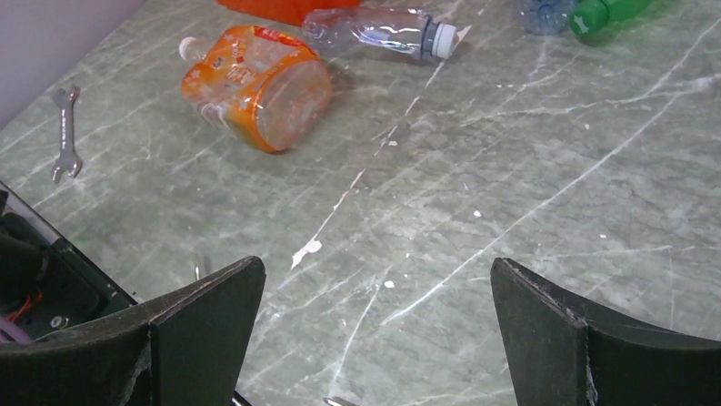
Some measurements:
Is the orange-labelled bottle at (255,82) at a distance of at most 21in from the gripper's fingertips, in a straight line?
A. No B. Yes
B.
If the orange-labelled bottle at (255,82) marks the destination, how far should the white cap at (443,47) travel left/right, up/down and forward/back as the camera sees it?
A. right 7.0in, then up 1.8in, then back 1.2in B. left 7.0in, then up 1.8in, then back 1.2in C. left 7.0in, then down 1.8in, then back 1.2in D. right 7.0in, then down 1.8in, then back 1.2in
C.
